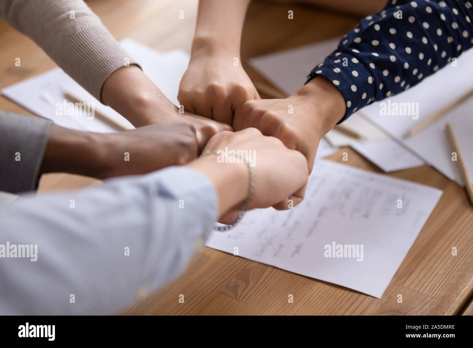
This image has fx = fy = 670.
Input: At what distance from the camera does the silver chain bracelet at <247, 196> appear (inches)? Number only.
Output: 21.9
Input: Find the distance between the spot at pixel <254, 282> and the camera. Use inches. Number only.
Output: 24.3
Input: Is the distance from the camera to the pencil at <283, 96> greater than the distance to the handwritten note at <337, 228>?
Output: yes
Input: Along the viewing direction, how far away is the spot at pixel <278, 280> (inches)? Number only.
Output: 24.4
Input: What's the distance from my viewpoint to the spot at pixel <352, 202> (inches)? Number only.
Output: 27.5
Input: Checking: how far is the pencil at <283, 96> from the handwritten note at <337, 228> (inches)? Number only.
Output: 9.2
